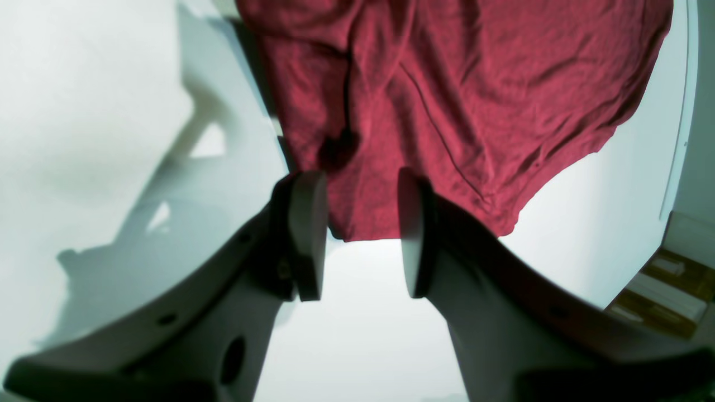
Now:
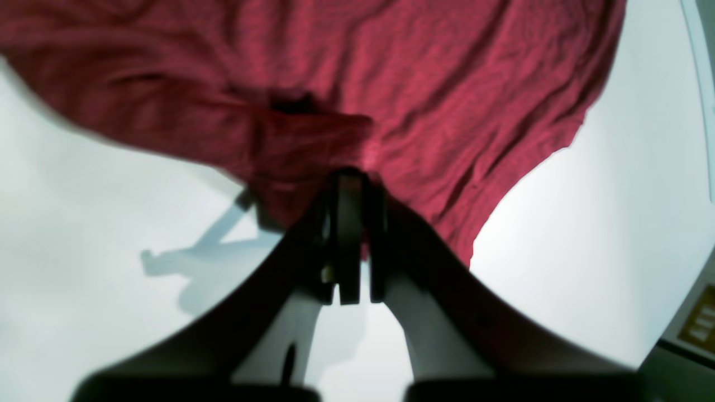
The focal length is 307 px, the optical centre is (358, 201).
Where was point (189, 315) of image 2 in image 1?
hidden
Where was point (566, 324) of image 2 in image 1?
hidden
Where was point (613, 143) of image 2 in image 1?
[621, 155]
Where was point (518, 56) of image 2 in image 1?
[594, 65]
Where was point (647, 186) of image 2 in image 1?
[627, 197]
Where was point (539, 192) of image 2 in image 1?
[567, 187]
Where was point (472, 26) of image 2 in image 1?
[577, 31]
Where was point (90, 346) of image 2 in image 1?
hidden
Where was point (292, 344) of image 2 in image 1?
on the gripper
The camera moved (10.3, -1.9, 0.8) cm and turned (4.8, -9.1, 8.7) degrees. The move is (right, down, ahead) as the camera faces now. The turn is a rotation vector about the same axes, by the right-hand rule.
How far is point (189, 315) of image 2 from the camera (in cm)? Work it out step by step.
In image 1: hidden, so can't triangulate
Estimated depth: about 17.3 cm
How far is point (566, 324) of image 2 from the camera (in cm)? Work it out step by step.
In image 1: hidden, so can't triangulate
Estimated depth: about 37.7 cm
